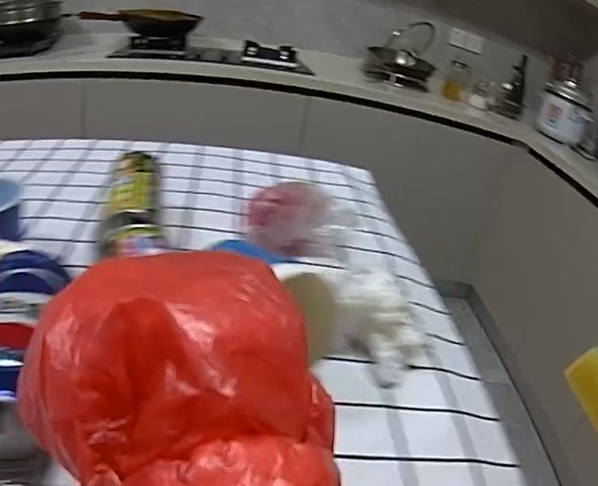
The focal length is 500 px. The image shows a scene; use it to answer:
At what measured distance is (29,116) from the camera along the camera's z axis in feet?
5.040

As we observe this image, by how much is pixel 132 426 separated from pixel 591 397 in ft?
0.694

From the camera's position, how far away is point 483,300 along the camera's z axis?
199.9 cm

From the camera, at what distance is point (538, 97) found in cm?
226.0

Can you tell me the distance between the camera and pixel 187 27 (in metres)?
1.741

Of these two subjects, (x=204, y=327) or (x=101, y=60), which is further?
(x=101, y=60)

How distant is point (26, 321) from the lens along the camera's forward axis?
195 millimetres

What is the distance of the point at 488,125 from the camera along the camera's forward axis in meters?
1.788

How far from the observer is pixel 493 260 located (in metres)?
1.940

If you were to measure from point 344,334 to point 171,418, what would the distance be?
0.829 feet

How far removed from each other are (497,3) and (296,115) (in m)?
1.247

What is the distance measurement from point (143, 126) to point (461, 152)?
3.787ft

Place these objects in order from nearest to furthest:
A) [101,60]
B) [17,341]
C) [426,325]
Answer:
[17,341], [426,325], [101,60]

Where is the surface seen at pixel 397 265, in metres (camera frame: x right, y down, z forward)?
(0.088, 0.018, 0.437)

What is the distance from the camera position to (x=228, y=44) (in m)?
1.976

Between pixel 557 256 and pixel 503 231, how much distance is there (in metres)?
0.360

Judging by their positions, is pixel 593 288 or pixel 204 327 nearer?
pixel 204 327

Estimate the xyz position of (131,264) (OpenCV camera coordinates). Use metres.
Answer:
(-0.038, 0.004, 0.108)

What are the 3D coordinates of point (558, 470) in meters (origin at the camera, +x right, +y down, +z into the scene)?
(0.889, 0.672, 1.339)

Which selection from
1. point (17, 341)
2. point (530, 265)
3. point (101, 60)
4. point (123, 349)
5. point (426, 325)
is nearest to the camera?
point (123, 349)

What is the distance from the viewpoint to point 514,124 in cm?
193.9

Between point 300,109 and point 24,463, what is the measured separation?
1.602 metres

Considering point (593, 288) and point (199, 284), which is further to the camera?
point (593, 288)
